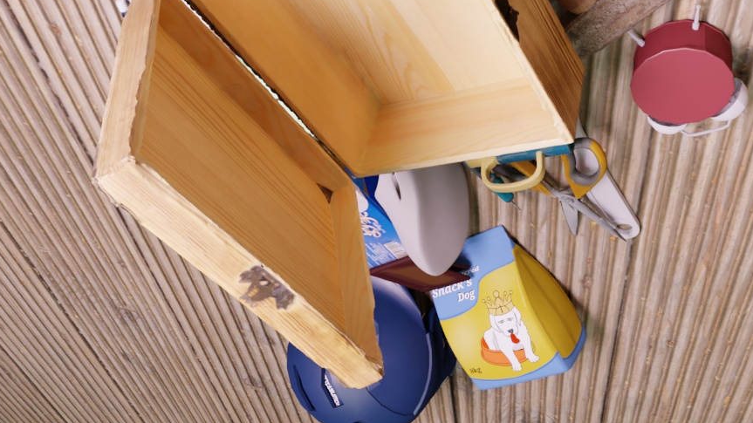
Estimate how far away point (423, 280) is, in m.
1.03
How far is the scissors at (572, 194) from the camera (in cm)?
91.5
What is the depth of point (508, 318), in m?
1.03
